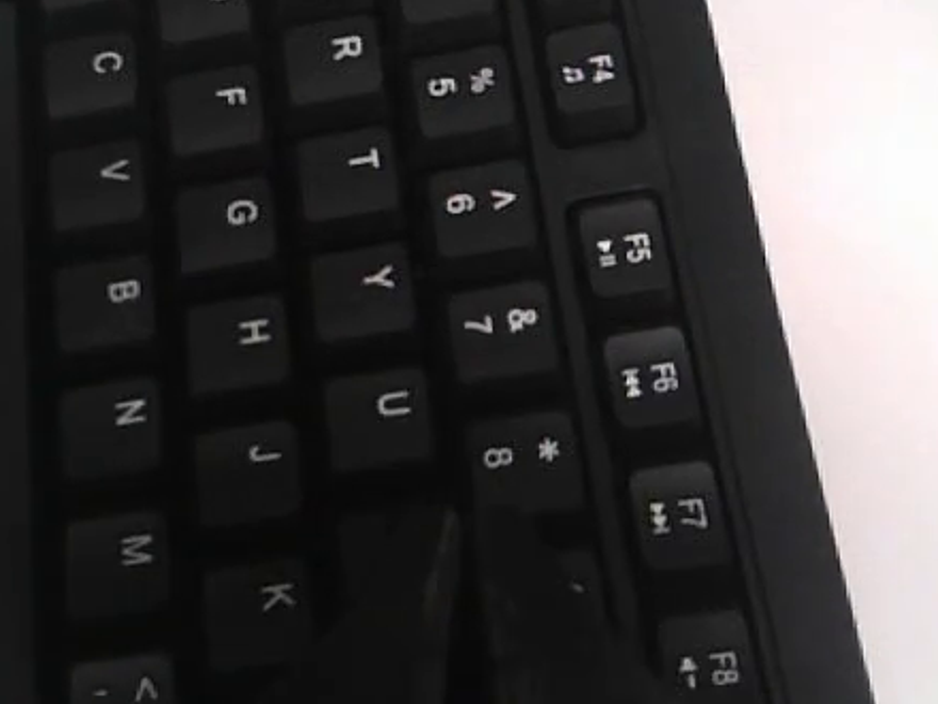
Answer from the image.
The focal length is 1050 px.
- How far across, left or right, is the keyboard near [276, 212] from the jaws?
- Left 2.7 centimetres.
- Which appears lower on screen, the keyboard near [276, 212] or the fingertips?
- The fingertips.
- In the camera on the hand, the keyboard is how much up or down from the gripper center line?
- Up 3.8 centimetres.
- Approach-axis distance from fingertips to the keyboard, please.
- 5.3 centimetres.
